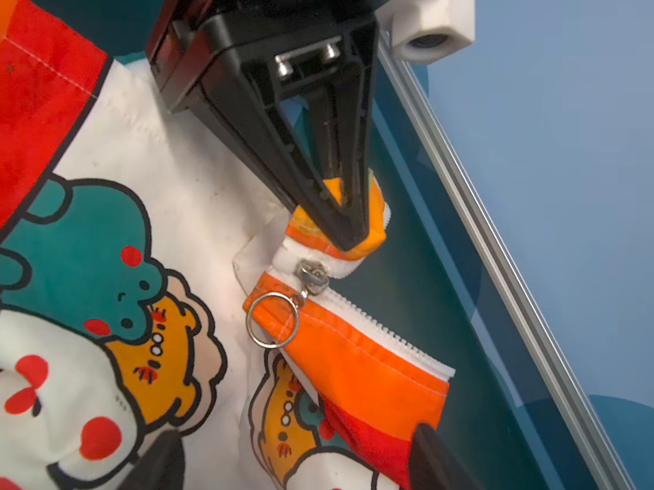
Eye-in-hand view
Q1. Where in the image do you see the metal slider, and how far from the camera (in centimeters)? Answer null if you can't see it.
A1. (x=312, y=271), 16.7 centimeters

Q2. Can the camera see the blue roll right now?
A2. no

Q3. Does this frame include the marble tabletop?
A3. no

